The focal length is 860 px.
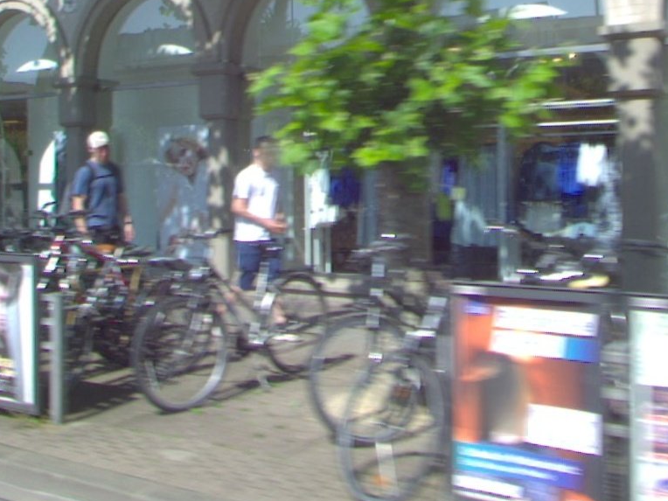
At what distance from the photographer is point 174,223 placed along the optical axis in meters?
12.4

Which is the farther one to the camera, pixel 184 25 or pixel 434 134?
pixel 184 25

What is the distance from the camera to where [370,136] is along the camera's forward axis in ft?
16.7

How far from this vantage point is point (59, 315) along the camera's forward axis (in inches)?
205

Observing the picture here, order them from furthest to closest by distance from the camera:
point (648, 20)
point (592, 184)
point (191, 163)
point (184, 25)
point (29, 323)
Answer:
point (191, 163)
point (184, 25)
point (592, 184)
point (648, 20)
point (29, 323)

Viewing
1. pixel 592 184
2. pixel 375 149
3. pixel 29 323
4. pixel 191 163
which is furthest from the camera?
pixel 191 163

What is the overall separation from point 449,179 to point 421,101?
5.30 m

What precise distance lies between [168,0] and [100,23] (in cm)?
94

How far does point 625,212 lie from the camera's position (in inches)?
311

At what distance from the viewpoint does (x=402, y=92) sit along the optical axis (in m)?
5.10

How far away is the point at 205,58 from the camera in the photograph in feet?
33.9

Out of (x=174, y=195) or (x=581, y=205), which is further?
(x=174, y=195)

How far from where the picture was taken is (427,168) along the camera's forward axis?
4850 mm

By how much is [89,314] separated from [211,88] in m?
5.27

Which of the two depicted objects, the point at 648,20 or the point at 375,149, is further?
the point at 648,20

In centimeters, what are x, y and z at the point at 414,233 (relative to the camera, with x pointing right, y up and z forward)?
(51, 10, 544)

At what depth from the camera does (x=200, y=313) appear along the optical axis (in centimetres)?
553

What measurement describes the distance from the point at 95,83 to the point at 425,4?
7414 mm

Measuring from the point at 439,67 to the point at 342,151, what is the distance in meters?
0.72

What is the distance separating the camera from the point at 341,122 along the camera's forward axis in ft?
15.0

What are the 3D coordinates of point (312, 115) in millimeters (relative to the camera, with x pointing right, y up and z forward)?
(-124, 760, 4985)

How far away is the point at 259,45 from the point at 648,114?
4941 millimetres

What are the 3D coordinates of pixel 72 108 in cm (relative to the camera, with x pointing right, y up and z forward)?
(-355, 186, 1163)
